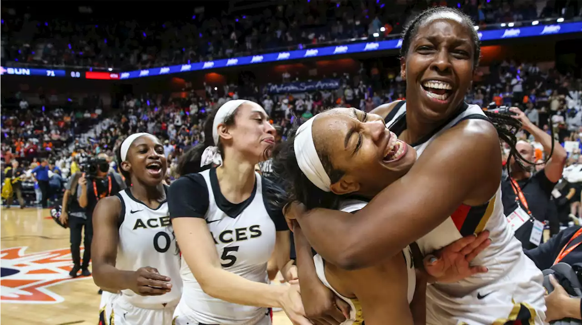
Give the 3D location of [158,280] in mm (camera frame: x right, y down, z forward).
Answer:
(-651, 578, 2354)

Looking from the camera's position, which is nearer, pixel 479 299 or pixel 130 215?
pixel 479 299

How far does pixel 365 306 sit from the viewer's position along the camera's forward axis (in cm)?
141

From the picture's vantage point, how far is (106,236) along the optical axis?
2781mm

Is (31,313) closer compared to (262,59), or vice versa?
(31,313)

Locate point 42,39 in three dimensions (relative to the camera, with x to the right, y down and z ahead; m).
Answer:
(-12.47, -6.14, 24.08)

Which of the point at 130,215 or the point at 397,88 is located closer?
the point at 130,215

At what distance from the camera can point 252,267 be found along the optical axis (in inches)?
96.2

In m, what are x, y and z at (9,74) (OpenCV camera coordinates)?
(-12.71, -3.98, 21.73)

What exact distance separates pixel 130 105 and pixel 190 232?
2359cm

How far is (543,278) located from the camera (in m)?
1.72

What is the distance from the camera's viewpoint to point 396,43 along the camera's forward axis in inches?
628

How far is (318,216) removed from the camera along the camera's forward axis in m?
1.48

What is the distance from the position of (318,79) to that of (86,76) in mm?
11488

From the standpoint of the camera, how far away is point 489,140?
4.56ft

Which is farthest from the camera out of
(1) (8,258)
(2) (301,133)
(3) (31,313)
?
(1) (8,258)

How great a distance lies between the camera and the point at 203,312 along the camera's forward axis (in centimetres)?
238

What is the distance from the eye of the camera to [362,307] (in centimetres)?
142

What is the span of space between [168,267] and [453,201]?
2.16 metres

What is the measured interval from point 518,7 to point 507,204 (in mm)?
13419

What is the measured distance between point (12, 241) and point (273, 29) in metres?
14.3

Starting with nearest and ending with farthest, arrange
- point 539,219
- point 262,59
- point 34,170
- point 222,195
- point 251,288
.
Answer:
point 251,288 → point 222,195 → point 539,219 → point 34,170 → point 262,59

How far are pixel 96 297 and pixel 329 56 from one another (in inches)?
531
